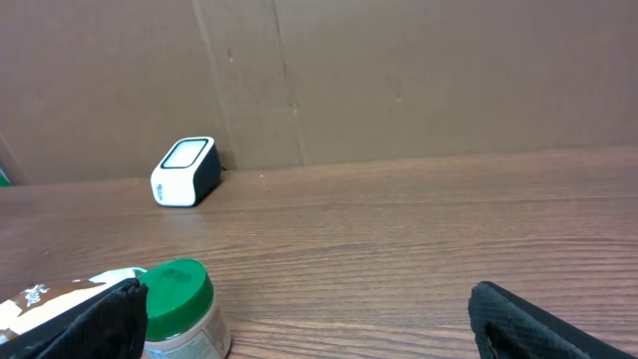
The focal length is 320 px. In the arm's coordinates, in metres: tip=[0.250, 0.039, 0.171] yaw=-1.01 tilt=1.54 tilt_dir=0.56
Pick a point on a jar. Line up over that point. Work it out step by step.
Jar: pixel (186, 329)
Where the gripper would land: below the image
Gap right in the image ≈ -0.118 m
Gap up in the image ≈ 0.098 m
Image right, in the arm's axes = (cos(yaw), sin(yaw)) = (cos(-1.01), sin(-1.01)) = (0.532, -0.847)
Image up, in the arm's axes = (-sin(yaw), cos(yaw)) = (0.847, 0.532)
Move = gap right × image right + gap up × image up = -0.118 × (0.532, -0.847) + 0.098 × (0.847, 0.532) = (0.020, 0.152) m
Target = tip + move = (0.250, 0.039) + (0.020, 0.152) = (0.270, 0.191) m
Distance to move = √(0.020² + 0.152²) = 0.153 m
Lined up to begin with (within 0.02 m)? 0.153 ≥ 0.02, so no
